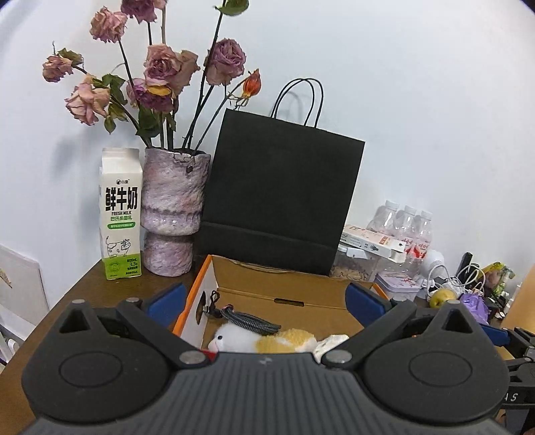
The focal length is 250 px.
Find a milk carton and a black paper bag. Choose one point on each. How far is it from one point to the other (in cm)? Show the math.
Milk carton: pixel (121, 175), depth: about 34.8 cm
Black paper bag: pixel (281, 183), depth: about 41.8 cm
Gap across the image: about 25.8 cm
Depth gap = 41.8 - 34.8 = 7.0 cm
Total distance = sqrt(gap across the image^2 + depth gap^2) = sqrt(25.8^2 + 7.0^2) = 26.7 cm
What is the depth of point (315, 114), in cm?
48.9
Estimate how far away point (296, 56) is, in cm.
44.7
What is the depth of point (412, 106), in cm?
48.8
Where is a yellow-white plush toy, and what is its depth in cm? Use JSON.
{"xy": [231, 337], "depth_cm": 28.1}
